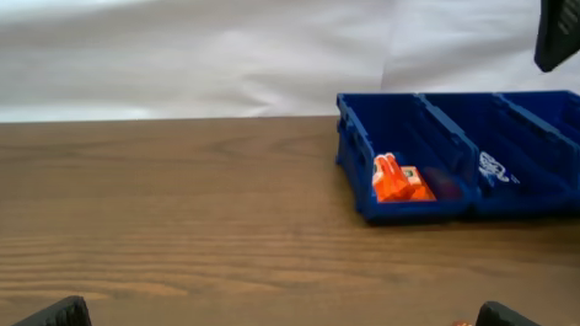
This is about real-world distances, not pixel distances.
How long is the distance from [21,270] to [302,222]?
0.832 ft

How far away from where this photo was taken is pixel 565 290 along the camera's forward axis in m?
0.329

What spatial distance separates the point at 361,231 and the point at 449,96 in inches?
8.63

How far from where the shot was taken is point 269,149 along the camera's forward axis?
20.60 inches

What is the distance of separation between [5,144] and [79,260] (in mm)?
286

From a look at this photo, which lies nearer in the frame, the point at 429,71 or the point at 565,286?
the point at 565,286

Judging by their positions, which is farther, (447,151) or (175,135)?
(175,135)

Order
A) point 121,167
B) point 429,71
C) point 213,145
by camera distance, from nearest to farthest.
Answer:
point 121,167 < point 213,145 < point 429,71

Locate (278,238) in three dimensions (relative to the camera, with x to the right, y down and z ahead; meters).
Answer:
(-0.011, 0.071, 0.373)

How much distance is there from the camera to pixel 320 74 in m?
0.576

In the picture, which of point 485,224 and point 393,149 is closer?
point 485,224

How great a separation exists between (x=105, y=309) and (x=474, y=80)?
57.5 cm

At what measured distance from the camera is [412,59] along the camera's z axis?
0.580 metres

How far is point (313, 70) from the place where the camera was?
571mm

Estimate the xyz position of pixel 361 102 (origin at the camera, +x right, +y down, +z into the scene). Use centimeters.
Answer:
(8.4, -7.0, 47.3)

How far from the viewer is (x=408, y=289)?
1.062ft

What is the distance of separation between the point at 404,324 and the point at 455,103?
298 mm

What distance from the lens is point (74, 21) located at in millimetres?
514

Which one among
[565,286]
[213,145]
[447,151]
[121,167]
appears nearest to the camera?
[565,286]

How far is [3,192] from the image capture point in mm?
423

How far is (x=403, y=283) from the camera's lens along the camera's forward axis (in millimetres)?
329

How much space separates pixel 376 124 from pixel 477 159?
14.4 cm

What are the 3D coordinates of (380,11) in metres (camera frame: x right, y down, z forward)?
(0.119, -0.200, 0.541)
